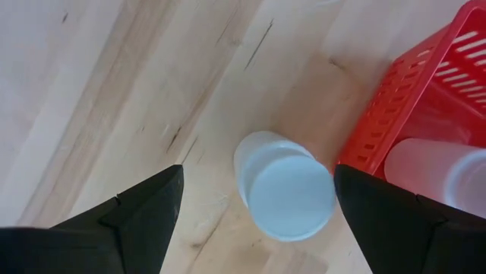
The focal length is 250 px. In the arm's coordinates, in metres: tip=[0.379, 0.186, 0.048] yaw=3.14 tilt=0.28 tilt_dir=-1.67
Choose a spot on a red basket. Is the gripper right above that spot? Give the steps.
Red basket: at (427, 106)
Where the gripper would land: (265, 178)
Offset right in the image ~ 0.120 m
Offset up in the image ~ 0.035 m
Image right, in the arm's axes = (cos(yaw), sin(yaw)) = (cos(3.14), sin(3.14)) = (-1.000, 0.002)
Image up, in the arm's axes = (-sin(yaw), cos(yaw)) = (-0.002, -1.000)
Move = offset right * image right + offset up * image up = 0.120 * (-1.000, 0.002) + 0.035 * (-0.002, -1.000) = (-0.120, -0.035) m
Target = tip + move = (0.379, 0.186) + (-0.120, -0.035) = (0.259, 0.151) m
Distance to move = sqrt((-0.120)**2 + (-0.035)**2) = 0.125 m
Lined up (within 0.02 m)? 0.125 >= 0.02, so no
